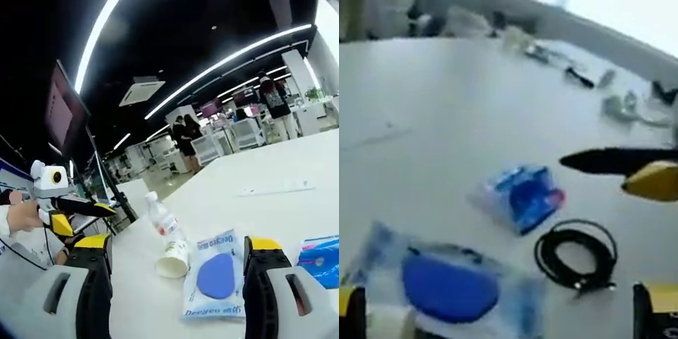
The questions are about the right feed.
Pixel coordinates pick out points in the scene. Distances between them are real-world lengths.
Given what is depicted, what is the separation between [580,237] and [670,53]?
214.5cm

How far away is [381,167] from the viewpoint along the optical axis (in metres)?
0.48

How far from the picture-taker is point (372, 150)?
513 mm

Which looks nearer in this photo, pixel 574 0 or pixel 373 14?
pixel 574 0

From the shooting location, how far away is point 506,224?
462mm

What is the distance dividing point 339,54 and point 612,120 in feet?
2.85

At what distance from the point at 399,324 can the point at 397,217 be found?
0.661 feet

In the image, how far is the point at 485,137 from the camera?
25.90 inches

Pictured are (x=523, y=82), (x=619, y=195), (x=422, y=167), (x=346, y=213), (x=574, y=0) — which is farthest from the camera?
(x=574, y=0)

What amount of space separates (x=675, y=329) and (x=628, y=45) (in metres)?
2.50

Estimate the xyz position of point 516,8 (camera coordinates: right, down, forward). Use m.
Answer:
(0.083, -1.416, 2.623)

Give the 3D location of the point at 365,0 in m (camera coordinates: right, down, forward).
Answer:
(-1.429, -1.700, 2.736)

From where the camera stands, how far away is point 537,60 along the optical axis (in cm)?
136.2

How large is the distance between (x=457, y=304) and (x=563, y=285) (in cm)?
14.2

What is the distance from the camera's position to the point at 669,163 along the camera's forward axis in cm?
22.1

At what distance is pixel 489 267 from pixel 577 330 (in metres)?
0.13

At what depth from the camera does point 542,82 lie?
3.586ft

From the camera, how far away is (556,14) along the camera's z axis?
244.6cm

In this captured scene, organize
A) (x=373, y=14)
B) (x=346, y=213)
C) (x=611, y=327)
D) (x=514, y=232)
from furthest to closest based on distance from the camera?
(x=373, y=14), (x=514, y=232), (x=346, y=213), (x=611, y=327)

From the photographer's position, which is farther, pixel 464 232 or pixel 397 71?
pixel 397 71

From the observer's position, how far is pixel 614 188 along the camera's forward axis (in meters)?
0.63

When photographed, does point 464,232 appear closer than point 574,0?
Yes

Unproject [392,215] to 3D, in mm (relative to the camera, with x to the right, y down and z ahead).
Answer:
(-154, 62, 410)
